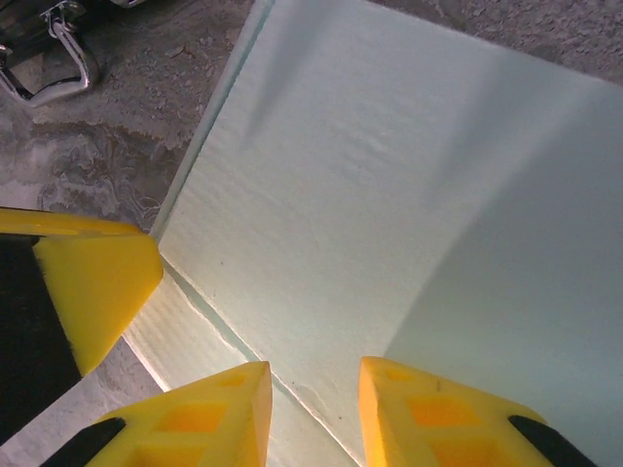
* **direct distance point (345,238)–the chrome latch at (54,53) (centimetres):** 27.8
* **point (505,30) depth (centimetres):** 12.3
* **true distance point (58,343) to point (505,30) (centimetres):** 15.7
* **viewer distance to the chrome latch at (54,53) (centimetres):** 28.1
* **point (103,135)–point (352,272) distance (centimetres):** 19.1
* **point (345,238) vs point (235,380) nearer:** point (235,380)
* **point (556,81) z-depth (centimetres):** 11.4
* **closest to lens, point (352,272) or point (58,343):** point (58,343)
